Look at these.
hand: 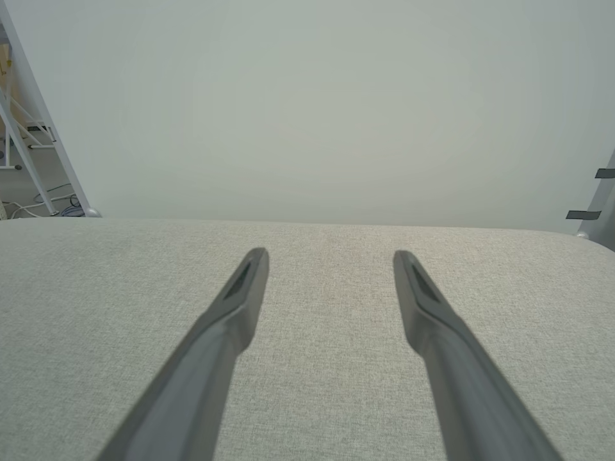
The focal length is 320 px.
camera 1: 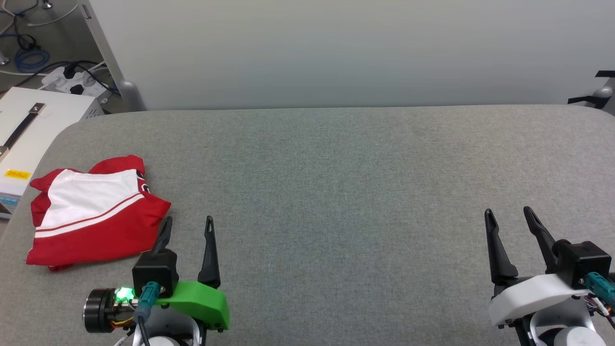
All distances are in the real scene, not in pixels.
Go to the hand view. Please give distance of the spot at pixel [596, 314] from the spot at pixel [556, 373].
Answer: About 10.9 centimeters
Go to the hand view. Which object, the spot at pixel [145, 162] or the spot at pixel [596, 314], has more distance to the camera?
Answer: The spot at pixel [145, 162]
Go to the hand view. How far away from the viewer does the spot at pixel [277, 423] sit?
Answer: About 22.3 centimeters
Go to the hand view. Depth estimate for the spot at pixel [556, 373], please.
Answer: About 24.2 centimeters
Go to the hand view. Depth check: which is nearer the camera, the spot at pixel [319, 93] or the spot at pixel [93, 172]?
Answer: The spot at pixel [319, 93]
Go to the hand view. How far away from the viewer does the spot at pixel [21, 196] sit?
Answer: About 161.5 centimeters
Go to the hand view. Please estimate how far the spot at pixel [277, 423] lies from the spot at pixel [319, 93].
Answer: About 53.2 centimeters
